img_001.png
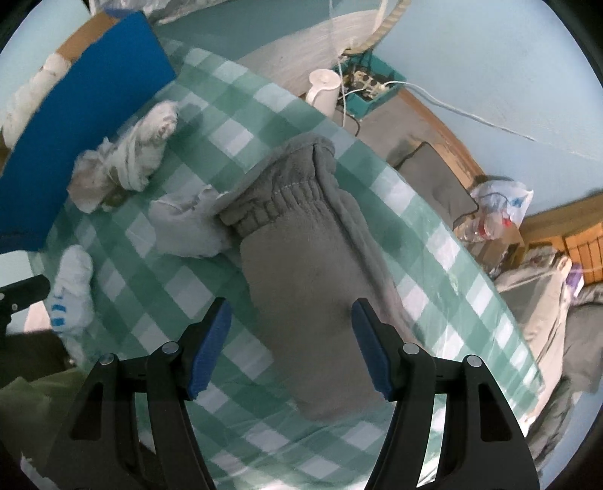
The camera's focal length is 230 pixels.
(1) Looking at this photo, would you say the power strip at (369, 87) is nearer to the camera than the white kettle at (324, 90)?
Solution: No.
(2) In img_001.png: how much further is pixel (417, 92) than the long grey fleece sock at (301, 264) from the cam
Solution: Around 74.1 centimetres.
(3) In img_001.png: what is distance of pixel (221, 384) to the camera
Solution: Around 16.3 centimetres.
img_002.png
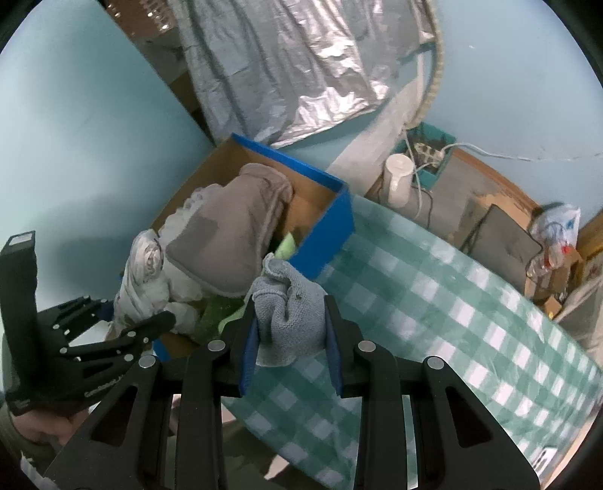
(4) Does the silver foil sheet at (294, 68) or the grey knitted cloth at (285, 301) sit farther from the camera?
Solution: The silver foil sheet.
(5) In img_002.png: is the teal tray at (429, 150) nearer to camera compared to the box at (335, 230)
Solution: No.
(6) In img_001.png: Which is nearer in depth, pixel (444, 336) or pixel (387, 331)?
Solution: Pixel (387, 331).
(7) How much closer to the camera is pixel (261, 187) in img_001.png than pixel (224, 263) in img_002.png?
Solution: 11.8 centimetres.
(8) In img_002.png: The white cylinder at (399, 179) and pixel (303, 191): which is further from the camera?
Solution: The white cylinder at (399, 179).
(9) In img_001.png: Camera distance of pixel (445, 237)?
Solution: Around 17.5 centimetres.
